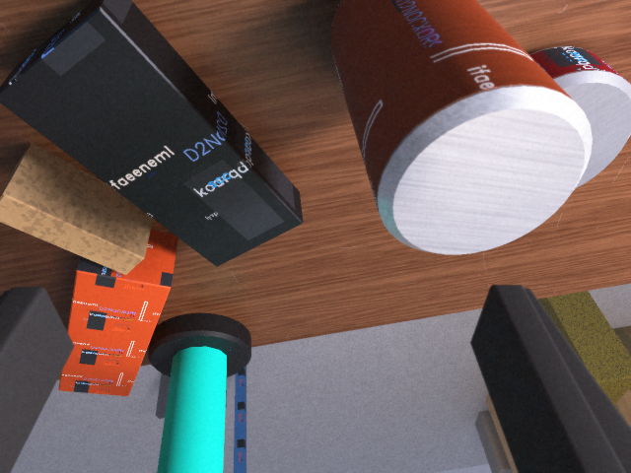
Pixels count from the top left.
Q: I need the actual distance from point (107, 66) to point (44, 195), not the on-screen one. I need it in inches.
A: 3.4
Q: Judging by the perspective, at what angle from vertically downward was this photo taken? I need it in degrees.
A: 47
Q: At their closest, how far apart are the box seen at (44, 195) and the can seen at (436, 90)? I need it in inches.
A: 5.8
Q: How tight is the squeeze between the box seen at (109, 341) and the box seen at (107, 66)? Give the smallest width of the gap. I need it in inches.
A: 0.9
